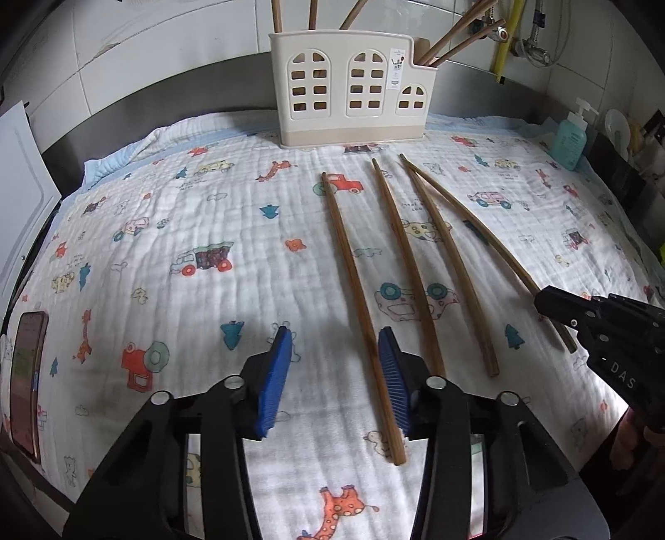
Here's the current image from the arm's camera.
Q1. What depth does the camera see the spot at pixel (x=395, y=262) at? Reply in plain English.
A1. 17.4 cm.

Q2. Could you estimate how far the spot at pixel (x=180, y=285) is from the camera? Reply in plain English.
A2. About 16.0 cm.

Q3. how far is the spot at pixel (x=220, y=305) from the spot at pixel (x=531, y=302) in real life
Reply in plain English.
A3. The distance is about 22.4 cm.

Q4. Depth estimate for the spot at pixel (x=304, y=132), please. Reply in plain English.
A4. Looks like 26.2 cm.

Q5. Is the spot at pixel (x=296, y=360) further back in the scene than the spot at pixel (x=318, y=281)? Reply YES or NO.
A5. NO

